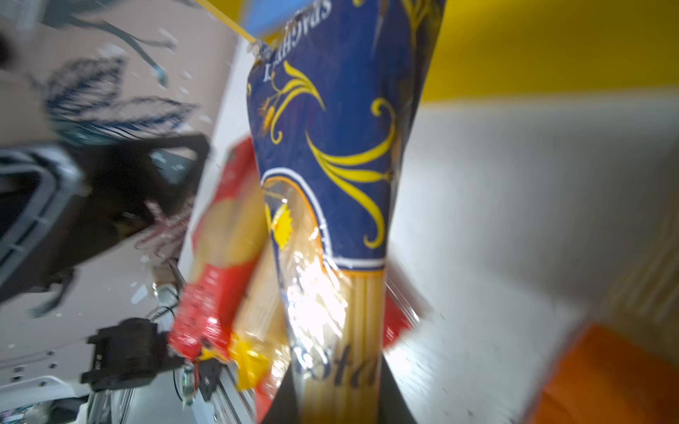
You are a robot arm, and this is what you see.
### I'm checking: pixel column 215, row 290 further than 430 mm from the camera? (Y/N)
N

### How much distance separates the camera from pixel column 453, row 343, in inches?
7.2 in

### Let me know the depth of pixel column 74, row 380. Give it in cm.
31.4 cm

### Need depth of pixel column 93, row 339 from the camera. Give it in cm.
34.5 cm

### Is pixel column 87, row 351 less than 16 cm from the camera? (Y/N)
N

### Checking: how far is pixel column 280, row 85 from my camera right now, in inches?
2.6 in

